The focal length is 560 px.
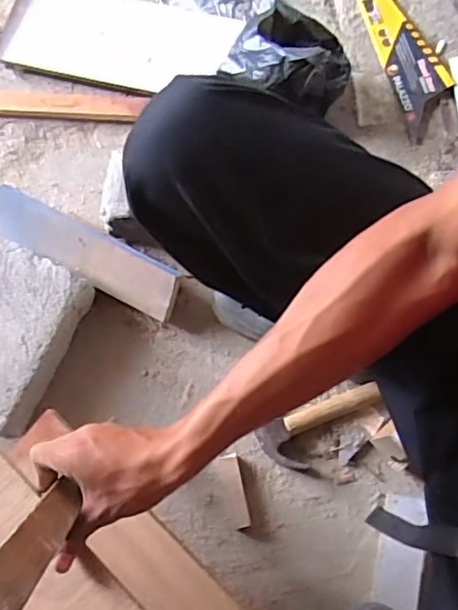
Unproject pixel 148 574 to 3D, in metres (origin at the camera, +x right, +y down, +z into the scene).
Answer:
(-0.091, 0.304, 0.612)

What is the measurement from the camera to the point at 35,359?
80.1 centimetres

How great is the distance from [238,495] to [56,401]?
0.302 m

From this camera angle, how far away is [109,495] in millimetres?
426

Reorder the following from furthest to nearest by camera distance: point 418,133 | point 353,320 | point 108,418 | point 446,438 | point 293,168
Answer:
point 418,133
point 108,418
point 446,438
point 293,168
point 353,320

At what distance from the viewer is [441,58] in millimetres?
957

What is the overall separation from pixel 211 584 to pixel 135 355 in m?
0.376

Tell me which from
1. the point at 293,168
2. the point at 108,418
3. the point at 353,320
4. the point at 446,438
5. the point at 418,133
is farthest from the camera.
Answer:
the point at 418,133

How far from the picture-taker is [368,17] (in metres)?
0.998

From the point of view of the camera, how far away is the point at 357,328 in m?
0.390

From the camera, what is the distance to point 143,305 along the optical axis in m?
0.843

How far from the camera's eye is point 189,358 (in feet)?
2.794

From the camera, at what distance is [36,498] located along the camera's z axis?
18.54 inches

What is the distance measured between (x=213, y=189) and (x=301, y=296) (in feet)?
0.331

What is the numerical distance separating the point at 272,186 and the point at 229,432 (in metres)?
0.188

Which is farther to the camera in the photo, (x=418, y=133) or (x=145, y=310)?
(x=418, y=133)

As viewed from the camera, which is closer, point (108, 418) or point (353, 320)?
point (353, 320)

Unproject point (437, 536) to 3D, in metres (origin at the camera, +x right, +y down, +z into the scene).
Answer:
(0.180, 0.201, 0.461)

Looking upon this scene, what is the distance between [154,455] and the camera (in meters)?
0.428

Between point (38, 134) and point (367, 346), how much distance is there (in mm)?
777

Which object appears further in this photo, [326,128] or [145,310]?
[145,310]

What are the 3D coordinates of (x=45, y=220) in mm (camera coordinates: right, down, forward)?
(-274, -124, 871)

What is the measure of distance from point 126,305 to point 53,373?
14.7 centimetres
